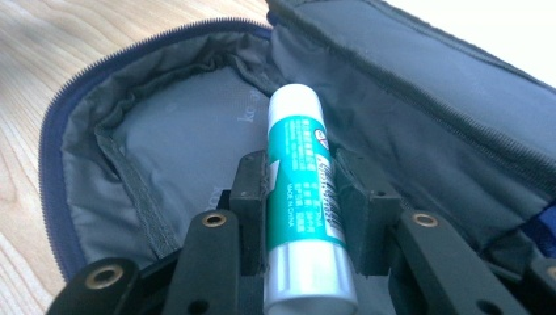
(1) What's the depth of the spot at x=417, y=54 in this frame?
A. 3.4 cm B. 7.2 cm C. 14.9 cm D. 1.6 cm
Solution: C
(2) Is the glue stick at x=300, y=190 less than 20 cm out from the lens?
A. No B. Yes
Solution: B
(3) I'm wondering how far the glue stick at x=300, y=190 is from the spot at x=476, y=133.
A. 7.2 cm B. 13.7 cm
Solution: A
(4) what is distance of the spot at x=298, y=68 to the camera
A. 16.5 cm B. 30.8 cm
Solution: A
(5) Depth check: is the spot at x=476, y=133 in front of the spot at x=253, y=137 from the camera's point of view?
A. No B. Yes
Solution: B
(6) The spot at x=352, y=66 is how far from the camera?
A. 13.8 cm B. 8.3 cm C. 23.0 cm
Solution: A
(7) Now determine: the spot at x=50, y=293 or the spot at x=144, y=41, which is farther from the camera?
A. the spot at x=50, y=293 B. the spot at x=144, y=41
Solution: B
